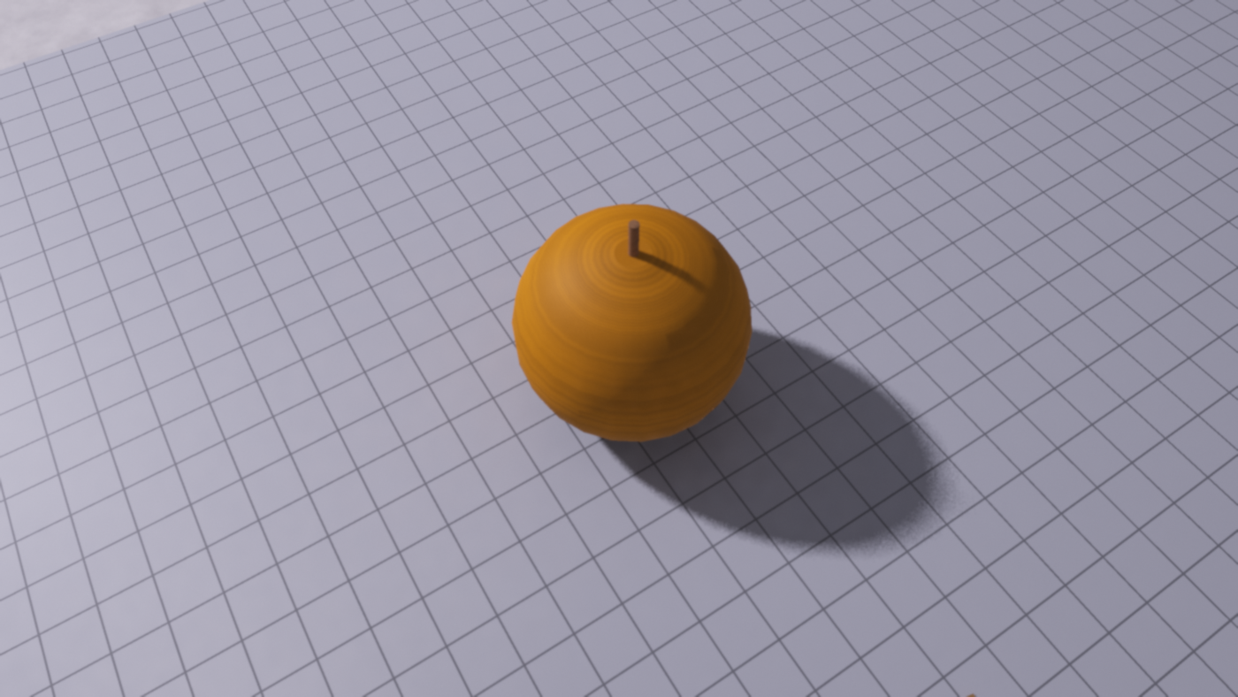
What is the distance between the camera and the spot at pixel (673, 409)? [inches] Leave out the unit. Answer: 8.0
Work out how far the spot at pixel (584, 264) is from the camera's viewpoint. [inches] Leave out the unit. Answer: 7.8
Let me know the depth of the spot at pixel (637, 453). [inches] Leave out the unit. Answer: 9.2
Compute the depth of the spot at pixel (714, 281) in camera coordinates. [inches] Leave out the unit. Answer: 7.9
